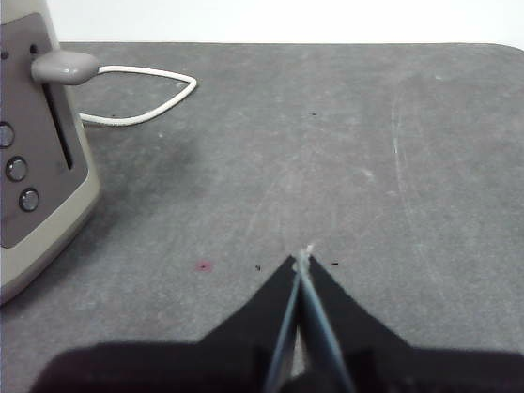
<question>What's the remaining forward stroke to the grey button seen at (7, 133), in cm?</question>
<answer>9.8 centimetres</answer>
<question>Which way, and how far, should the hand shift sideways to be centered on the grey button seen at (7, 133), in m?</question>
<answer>left 0.155 metres</answer>
